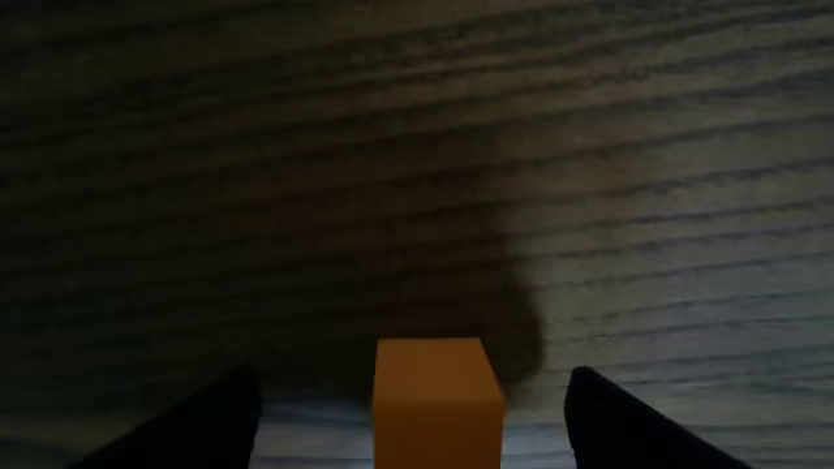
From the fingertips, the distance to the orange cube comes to 15 millimeters.
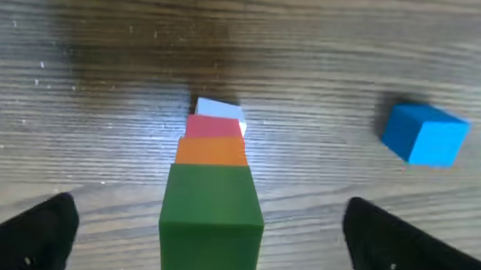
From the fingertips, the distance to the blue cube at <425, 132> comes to 127 millimeters.
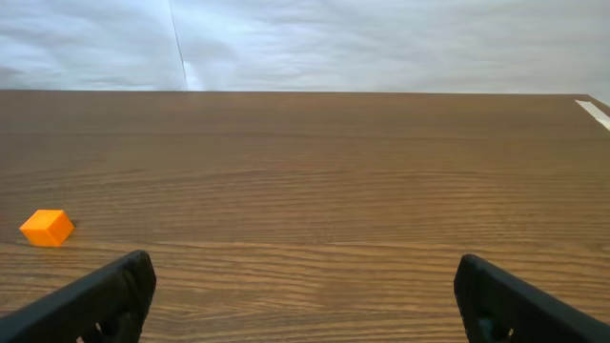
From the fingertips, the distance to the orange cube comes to 315 millimeters.
